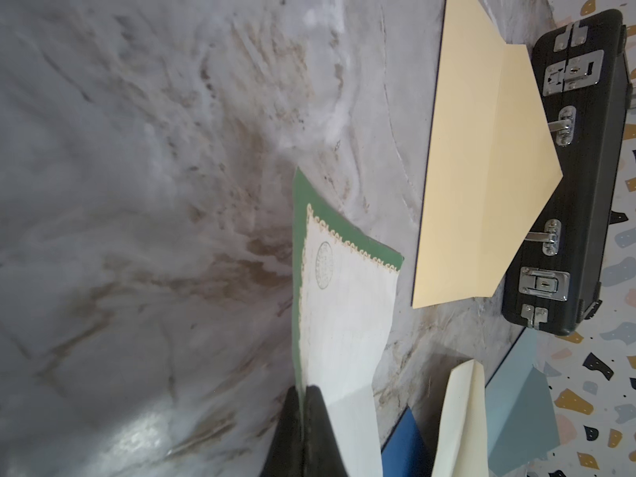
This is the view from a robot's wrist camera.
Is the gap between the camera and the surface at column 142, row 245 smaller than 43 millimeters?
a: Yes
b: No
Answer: b
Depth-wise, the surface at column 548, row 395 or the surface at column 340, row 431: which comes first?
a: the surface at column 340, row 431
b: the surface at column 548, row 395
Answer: a
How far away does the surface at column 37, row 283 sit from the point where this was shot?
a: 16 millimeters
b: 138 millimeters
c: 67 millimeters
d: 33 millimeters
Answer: c
